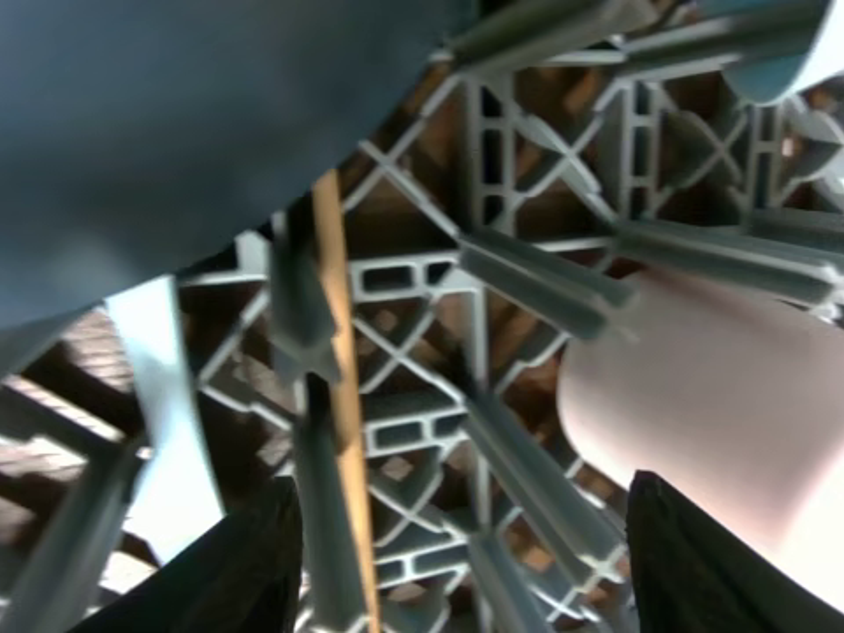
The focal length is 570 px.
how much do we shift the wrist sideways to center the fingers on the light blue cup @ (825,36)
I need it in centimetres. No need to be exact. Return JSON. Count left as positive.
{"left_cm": -6}
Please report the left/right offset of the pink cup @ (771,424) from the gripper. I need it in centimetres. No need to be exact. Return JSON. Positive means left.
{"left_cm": -6}
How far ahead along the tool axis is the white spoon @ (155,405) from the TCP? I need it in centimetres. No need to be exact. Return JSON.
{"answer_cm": 4}
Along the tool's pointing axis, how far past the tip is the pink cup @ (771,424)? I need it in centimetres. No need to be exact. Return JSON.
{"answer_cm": 3}
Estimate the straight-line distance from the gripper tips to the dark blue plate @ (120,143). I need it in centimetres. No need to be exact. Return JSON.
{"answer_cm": 7}
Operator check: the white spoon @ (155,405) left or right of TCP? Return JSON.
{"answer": "left"}
